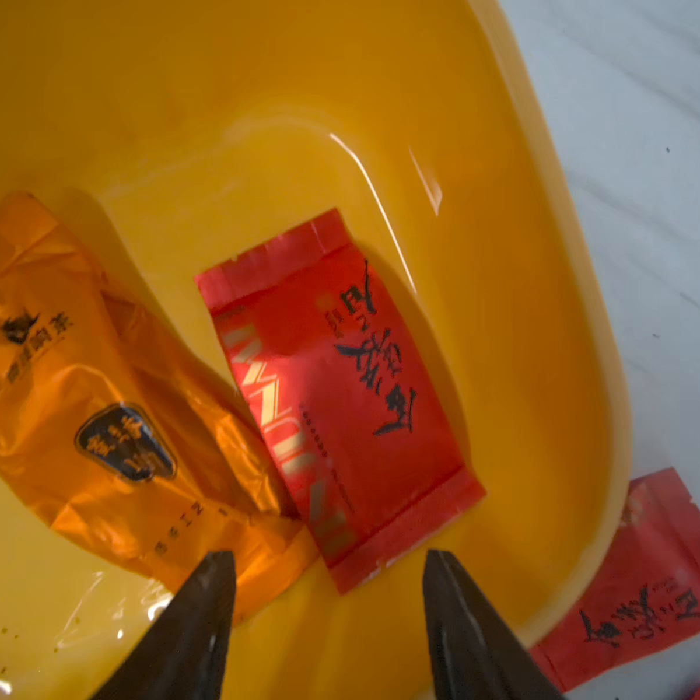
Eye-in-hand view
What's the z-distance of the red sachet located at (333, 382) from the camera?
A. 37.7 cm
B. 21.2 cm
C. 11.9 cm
C
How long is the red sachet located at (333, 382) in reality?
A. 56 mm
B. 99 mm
B
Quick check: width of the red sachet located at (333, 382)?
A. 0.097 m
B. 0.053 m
B
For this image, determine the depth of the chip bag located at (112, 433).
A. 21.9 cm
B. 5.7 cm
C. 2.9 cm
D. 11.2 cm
D
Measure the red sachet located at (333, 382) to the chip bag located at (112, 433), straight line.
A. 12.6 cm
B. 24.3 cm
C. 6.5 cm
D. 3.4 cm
C
